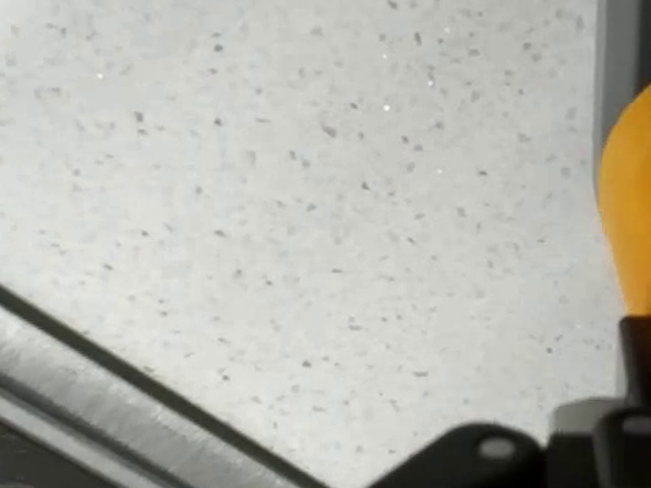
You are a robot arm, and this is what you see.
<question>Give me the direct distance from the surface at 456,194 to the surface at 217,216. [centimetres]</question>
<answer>7.1 cm</answer>
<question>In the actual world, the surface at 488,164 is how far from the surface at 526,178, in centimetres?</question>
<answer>1.2 cm</answer>
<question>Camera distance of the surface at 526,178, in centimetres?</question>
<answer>29.0 cm</answer>
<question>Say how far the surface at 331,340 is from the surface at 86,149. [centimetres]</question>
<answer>9.4 cm</answer>
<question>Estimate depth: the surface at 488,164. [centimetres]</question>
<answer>28.9 cm</answer>
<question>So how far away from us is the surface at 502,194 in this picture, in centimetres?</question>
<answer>29.3 cm</answer>
